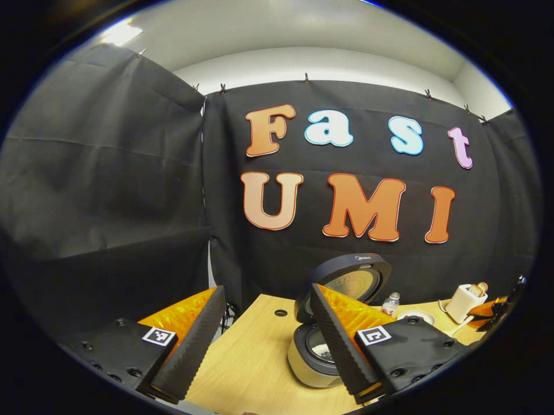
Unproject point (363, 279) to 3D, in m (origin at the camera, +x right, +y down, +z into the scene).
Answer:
(0.212, 0.193, 0.379)

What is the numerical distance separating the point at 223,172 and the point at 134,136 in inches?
21.48

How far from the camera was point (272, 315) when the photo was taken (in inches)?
25.88

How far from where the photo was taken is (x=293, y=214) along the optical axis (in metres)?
0.858

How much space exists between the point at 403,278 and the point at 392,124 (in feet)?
2.817

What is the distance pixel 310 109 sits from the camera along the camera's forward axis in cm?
81.8

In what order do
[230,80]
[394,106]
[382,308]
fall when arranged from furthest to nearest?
[230,80] → [394,106] → [382,308]

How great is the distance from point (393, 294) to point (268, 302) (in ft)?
1.856

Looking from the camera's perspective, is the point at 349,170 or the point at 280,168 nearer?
the point at 349,170

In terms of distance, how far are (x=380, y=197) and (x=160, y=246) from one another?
978mm

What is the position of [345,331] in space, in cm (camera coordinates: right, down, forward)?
(3.9, 7.7, 7.5)

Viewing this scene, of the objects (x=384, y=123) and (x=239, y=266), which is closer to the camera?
(x=384, y=123)

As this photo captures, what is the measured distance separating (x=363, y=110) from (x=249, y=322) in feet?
3.960

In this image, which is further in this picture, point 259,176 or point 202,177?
point 202,177

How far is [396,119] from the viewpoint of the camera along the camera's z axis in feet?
2.253

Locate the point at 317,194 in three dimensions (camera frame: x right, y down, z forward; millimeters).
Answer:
(181, -66, 814)

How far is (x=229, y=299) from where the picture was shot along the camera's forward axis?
105.9 centimetres

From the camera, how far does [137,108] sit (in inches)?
19.08

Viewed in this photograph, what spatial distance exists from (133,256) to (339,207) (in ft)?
2.860

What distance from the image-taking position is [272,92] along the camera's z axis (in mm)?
868

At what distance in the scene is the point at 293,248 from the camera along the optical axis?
0.874m

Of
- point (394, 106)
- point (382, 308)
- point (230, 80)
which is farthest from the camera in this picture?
point (230, 80)

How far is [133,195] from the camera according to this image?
53.2 centimetres
